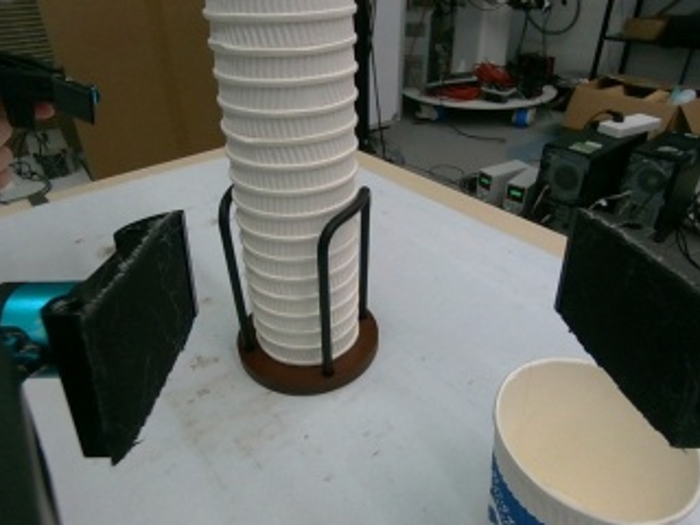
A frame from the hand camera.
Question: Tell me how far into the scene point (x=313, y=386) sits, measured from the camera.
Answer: around 0.32 m

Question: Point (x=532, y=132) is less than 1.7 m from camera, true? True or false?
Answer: false

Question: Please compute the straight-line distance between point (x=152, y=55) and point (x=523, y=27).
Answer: around 2.55 m

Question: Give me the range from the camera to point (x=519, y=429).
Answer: around 0.23 m

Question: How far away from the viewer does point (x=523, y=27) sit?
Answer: around 3.22 m

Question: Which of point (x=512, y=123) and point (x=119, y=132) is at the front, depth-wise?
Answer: point (x=119, y=132)

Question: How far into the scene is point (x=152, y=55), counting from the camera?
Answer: around 1.74 m

